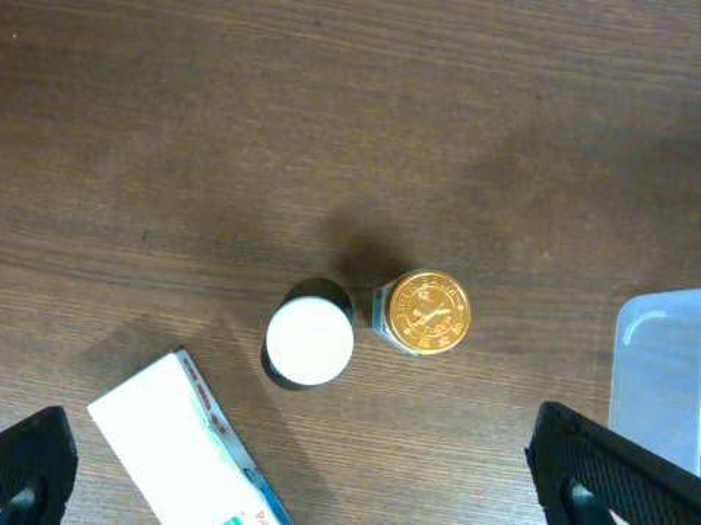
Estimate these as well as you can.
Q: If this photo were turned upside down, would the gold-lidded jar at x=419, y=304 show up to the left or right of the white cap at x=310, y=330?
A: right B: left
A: B
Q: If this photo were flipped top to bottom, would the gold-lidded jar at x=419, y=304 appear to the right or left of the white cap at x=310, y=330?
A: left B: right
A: B
